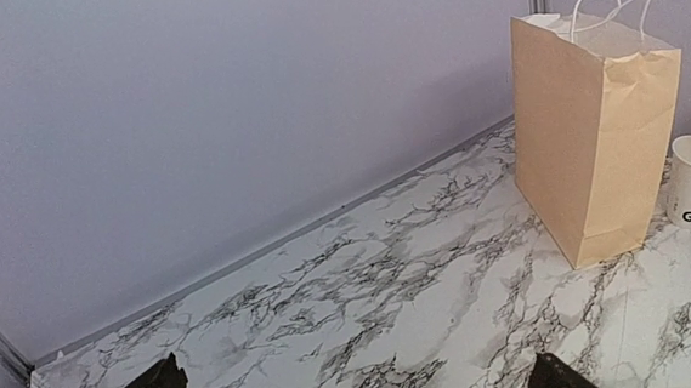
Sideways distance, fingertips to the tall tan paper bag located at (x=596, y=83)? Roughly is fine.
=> That's 234 millimetres to the right.
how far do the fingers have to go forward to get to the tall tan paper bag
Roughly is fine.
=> Still 286 millimetres.
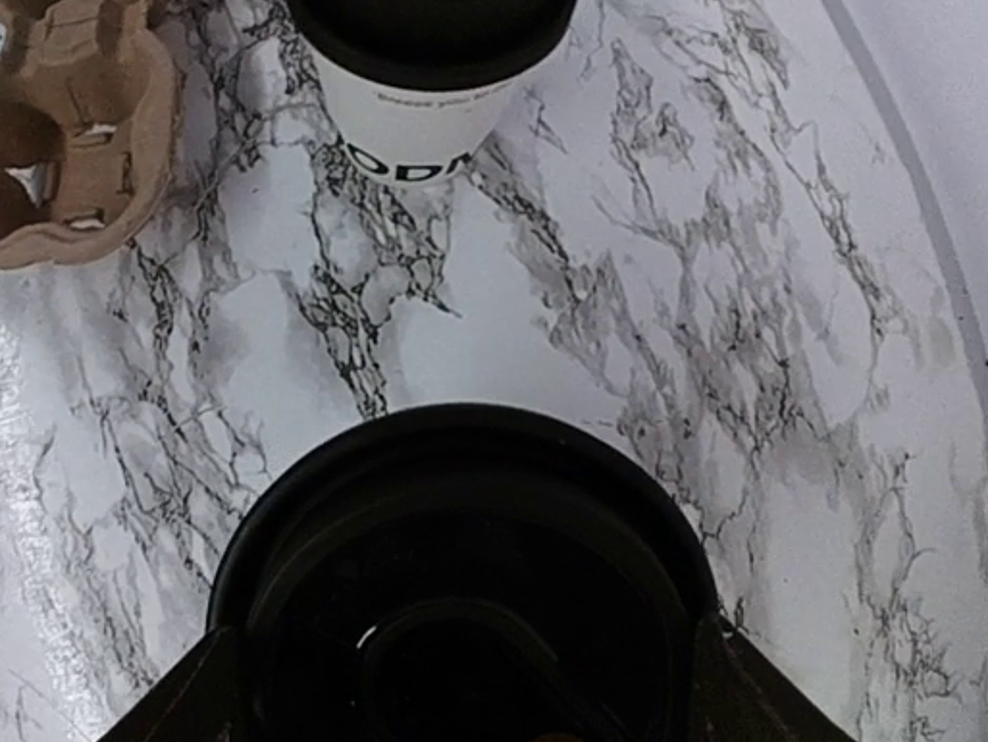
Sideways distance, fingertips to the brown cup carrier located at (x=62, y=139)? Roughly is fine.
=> That's 181 millimetres to the left.
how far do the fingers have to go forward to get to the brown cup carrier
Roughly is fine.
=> Still 208 millimetres.
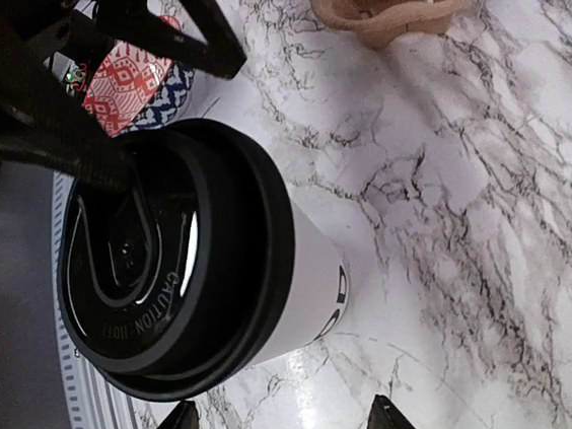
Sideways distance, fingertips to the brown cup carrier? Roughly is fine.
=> That's 52 millimetres to the right.
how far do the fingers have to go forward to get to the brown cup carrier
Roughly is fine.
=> Still 132 millimetres.
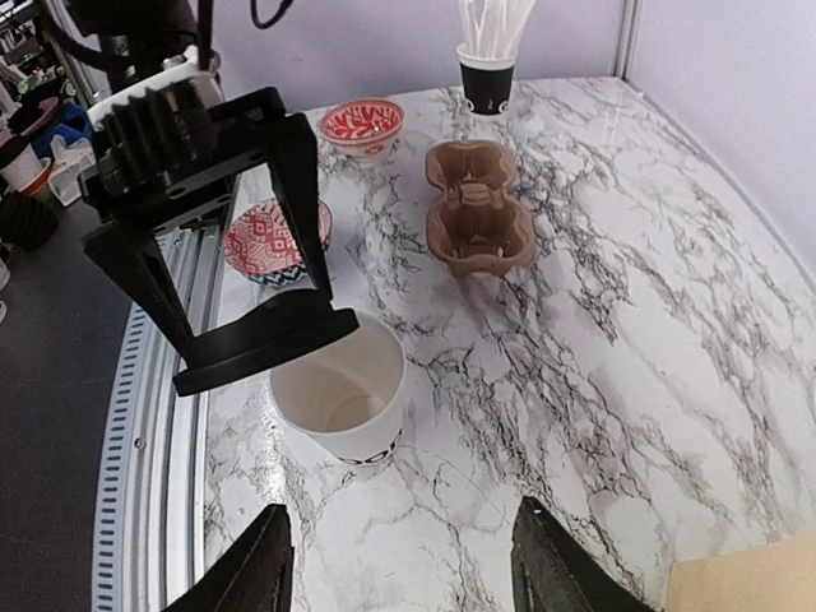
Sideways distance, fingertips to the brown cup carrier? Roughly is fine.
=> That's 90 millimetres to the right.
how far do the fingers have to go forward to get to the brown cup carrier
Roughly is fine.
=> Still 392 millimetres.
